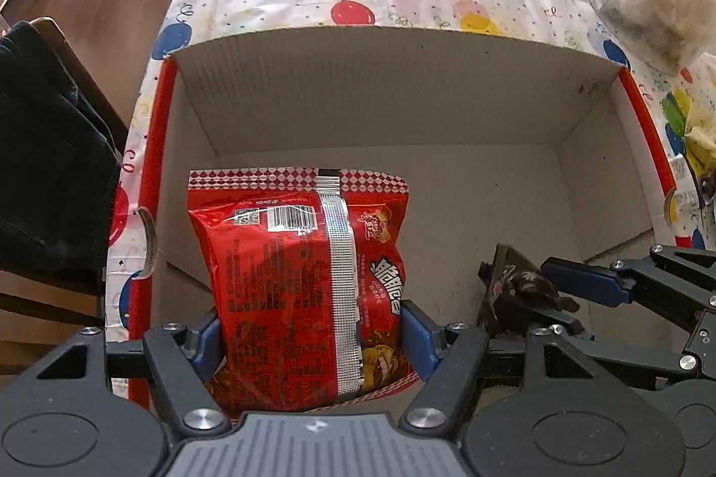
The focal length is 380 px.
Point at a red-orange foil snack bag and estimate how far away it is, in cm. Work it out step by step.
Position in the image: (307, 268)
Edge pixels: (213, 293), (403, 284)
Apparent size = sqrt((403 - 213)^2 + (293 - 284)^2) = 190 px
True size: about 7.2 cm
Depth = focal length * true size / apparent size = 380 * 7.2 / 190 = 14.4 cm
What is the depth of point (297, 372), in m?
0.126
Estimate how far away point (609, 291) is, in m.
0.141
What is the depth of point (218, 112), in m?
0.223
